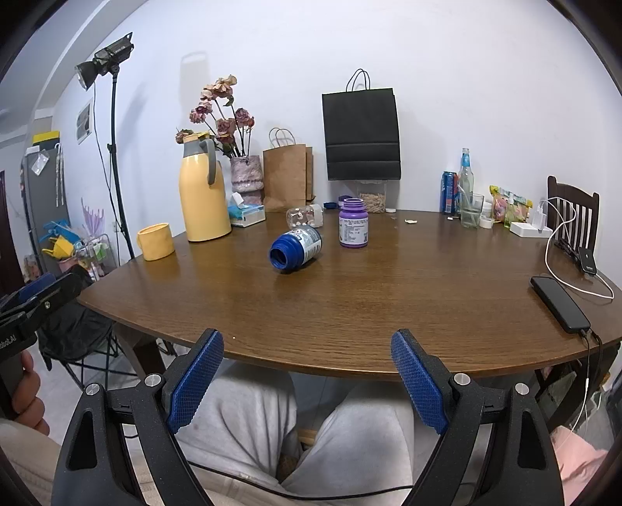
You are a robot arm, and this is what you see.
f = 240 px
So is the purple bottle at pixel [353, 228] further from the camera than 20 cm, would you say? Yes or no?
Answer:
yes
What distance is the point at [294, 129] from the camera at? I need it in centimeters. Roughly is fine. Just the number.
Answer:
85
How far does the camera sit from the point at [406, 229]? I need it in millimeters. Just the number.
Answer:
616
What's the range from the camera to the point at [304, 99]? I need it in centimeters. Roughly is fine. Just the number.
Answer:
78
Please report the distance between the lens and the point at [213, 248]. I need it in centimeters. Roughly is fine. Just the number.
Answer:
56
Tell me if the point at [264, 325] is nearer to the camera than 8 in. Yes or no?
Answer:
no
